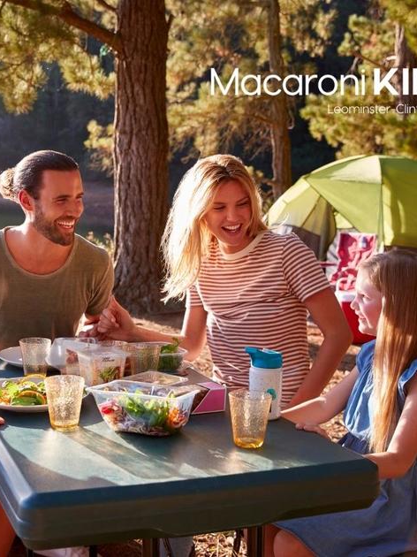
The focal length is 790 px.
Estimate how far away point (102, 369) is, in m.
1.963
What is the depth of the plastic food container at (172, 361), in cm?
214.8
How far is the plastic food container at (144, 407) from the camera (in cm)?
161.1
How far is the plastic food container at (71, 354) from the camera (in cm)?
213.3
